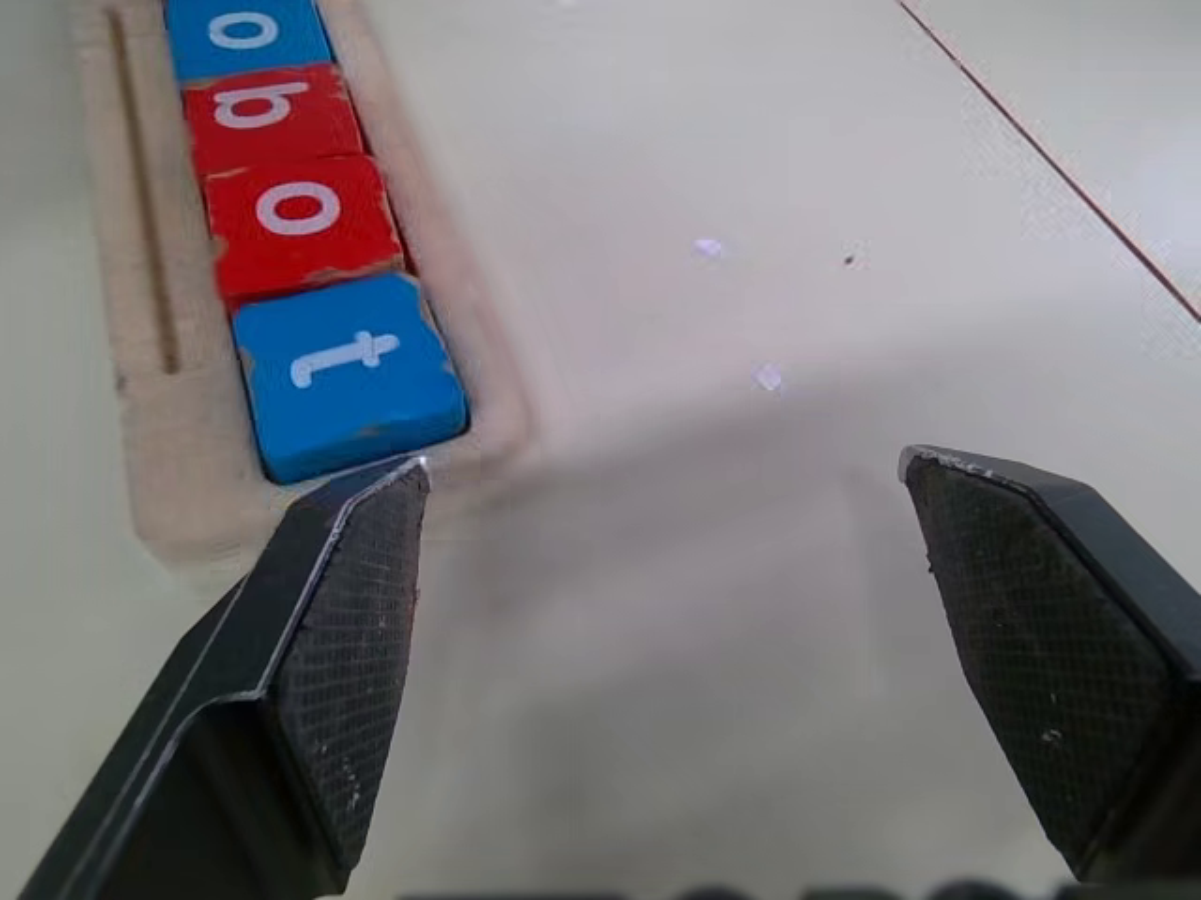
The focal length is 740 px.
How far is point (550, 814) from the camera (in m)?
0.095
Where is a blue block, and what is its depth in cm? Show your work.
Pixel: (351, 383)
Edge pixels: (251, 398), (444, 350)
Span in pixels = √((444 - 251)² + (398 - 350)²) = 199 px
True span ≈ 3.0 cm
Depth = focal length · true span / span in pixels = 740 · 3.0 / 199 = 11.2 cm
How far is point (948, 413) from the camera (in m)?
0.135
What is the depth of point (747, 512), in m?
0.120
